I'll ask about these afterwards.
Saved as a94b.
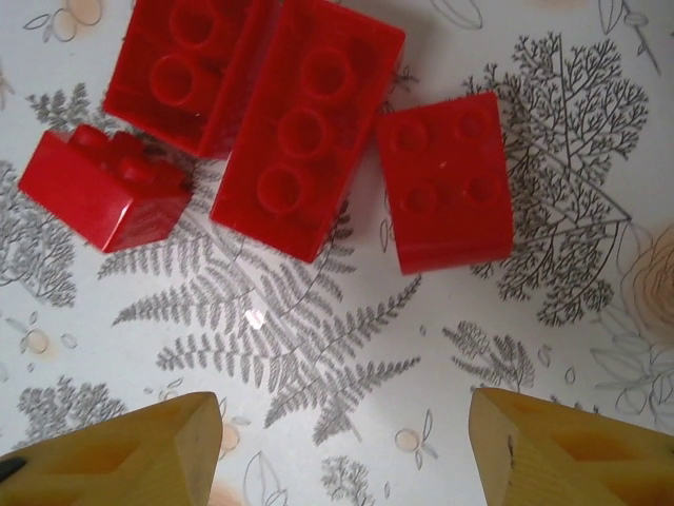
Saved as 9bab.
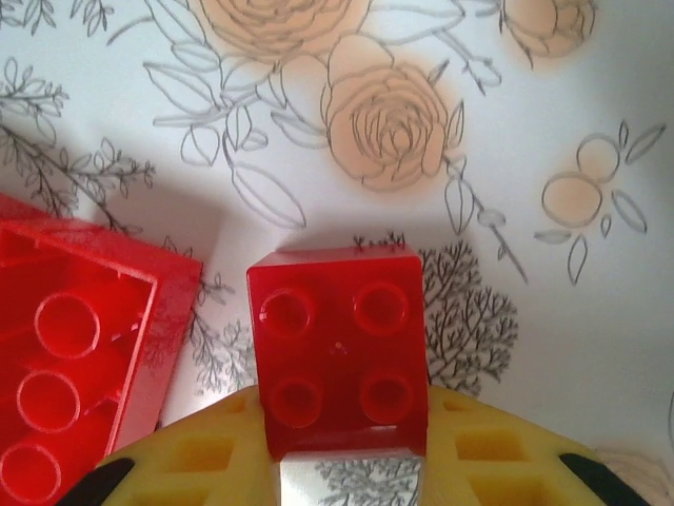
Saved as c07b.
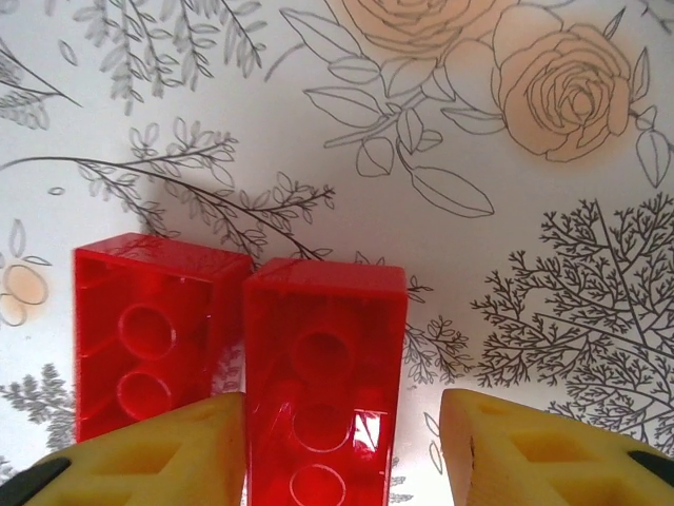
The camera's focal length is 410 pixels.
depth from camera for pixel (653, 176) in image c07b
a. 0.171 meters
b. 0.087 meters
b.

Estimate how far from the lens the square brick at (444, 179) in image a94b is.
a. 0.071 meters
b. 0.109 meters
b.

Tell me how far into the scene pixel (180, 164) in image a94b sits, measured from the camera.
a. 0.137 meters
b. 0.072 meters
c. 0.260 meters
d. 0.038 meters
a.

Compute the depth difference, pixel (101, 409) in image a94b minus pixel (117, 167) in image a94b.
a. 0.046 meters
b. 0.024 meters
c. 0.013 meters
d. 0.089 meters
a.

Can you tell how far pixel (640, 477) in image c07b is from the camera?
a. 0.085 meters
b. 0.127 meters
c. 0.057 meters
c.

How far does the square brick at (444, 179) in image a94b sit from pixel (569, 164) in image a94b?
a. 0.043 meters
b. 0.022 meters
a.

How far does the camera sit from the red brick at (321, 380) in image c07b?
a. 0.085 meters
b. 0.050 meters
a.

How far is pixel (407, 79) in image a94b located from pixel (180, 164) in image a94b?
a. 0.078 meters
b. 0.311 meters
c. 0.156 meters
a.

